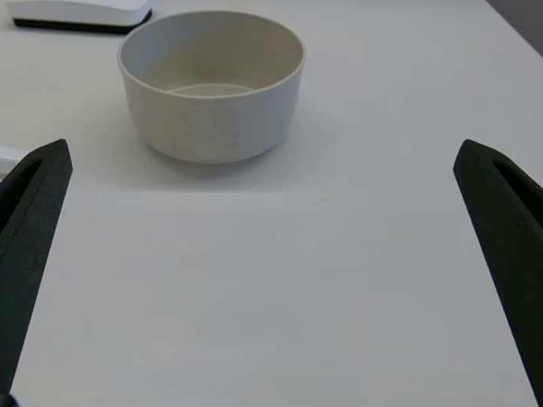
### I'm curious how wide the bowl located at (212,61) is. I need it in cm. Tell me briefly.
From the image, the width of the bowl located at (212,61) is estimated at 9.2 cm.

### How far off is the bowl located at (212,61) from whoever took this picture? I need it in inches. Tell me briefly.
Seen from the camera, the bowl located at (212,61) lies at a depth of 13.3 in.

